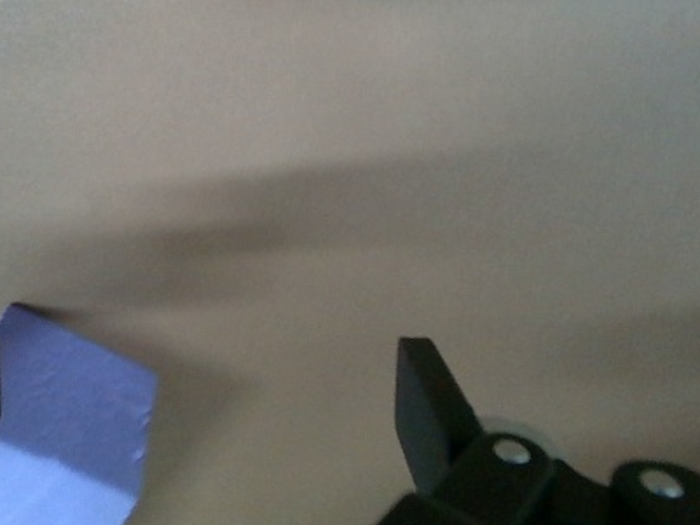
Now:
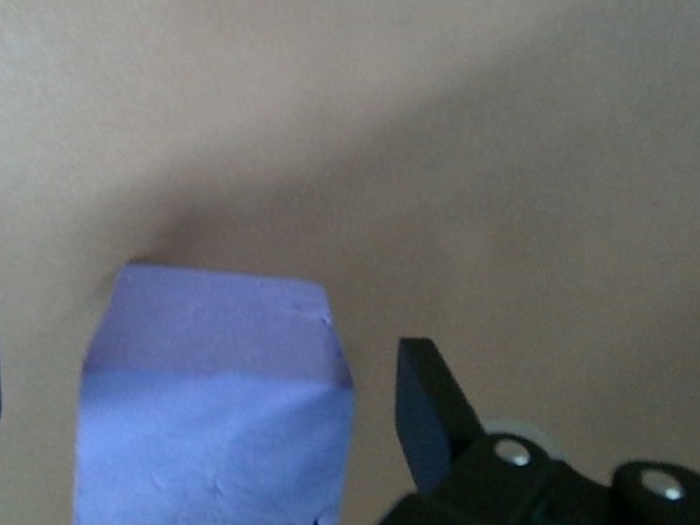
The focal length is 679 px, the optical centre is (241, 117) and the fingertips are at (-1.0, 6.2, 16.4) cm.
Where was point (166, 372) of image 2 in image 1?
[9, 442]
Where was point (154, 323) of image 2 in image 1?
[14, 384]
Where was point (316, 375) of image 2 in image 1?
[115, 477]
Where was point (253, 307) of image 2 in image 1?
[94, 388]
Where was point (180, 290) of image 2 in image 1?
[45, 350]
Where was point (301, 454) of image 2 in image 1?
out of view
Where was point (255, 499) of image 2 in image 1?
out of view
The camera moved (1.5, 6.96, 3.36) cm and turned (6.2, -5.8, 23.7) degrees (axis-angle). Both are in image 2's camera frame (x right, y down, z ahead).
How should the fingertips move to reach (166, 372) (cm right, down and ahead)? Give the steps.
In image 1: (9, 442)
Lens distortion: small
Corrected for the turn = (9, 442) rotated by (-6.2, 5.8, -23.7) degrees = (240, 585)
Shift in y = 585 - 372 = 213 px
Pixels from centre = 585 - 117 = 468 px
Depth = (focal length * move down - pixels from centre * move ahead) / shift = (679 * 6.96 - 468 * 3.36) / 213 = (4725.84 - 1572.48) / 213 = 3153.36 / 213 = 14.8 cm
Right of the camera = (x - centre x) * depth / focal length = (166 - 241) * 14.8 / 679 = -1.6 cm
Down from the camera = (y - centre y) * depth / focal length = (372 - 117) * 14.8 / 679 = 5.6 cm
Offset = (right, down, depth) - fingertips = (-1.6, 5.6, 14.8) - (-1.0, 6.2, 16.4) = (-0.6, -0.6, -1.6) cm
Between the fingers? yes
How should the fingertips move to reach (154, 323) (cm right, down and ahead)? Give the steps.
In image 1: (14, 384)
Lens distortion: small
Corrected for the turn = (14, 384) rotated by (-6.2, 5.8, -23.7) degrees = (221, 523)
Shift in y = 523 - 323 = 200 px
Pixels from centre = 523 - 117 = 406 px
Depth = (focal length * move down - pixels from centre * move ahead) / shift = (679 * 6.96 - 406 * 3.36) / 200 = (4725.84 - 1364.16) / 200 = 3361.68 / 200 = 16.8 cm
Right of the camera = (x - centre x) * depth / focal length = (154 - 241) * 16.8 / 679 = -2.2 cm
Down from the camera = (y - centre y) * depth / focal length = (323 - 117) * 16.8 / 679 = 5.1 cm
Offset = (right, down, depth) - fingertips = (-2.2, 5.1, 16.8) - (-1.0, 6.2, 16.4) = (-1.2, -1.1, 0.4) cm
Between the fingers? maybe
